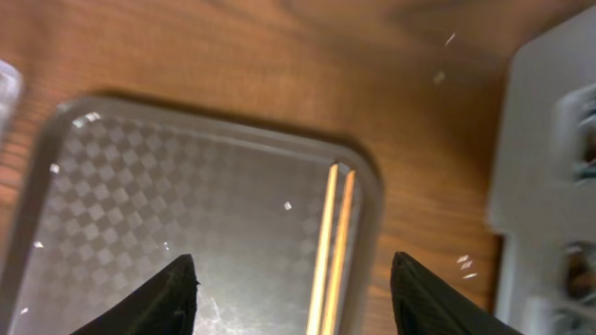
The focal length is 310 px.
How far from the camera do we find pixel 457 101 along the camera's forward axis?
27.0cm

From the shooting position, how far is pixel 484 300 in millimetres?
256

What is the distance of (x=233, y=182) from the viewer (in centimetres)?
26.6

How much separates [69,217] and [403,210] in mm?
289

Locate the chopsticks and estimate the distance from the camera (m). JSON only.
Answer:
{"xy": [339, 244], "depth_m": 0.258}

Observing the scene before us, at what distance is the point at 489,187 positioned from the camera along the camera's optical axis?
26.4 centimetres

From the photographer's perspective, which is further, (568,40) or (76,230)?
(76,230)

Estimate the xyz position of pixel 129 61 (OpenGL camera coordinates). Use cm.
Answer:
(-15.5, 9.8, -28.0)

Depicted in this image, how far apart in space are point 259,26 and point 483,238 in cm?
27.2

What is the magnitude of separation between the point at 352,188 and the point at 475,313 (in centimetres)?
19.7

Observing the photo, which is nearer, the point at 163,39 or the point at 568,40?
the point at 568,40

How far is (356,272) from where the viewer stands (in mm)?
257

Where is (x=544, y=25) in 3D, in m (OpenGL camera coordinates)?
(0.220, 0.127, -0.273)

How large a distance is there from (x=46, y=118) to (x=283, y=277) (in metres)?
0.26

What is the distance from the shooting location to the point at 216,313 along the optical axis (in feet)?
0.84

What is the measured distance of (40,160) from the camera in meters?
0.27

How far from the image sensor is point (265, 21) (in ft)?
0.92
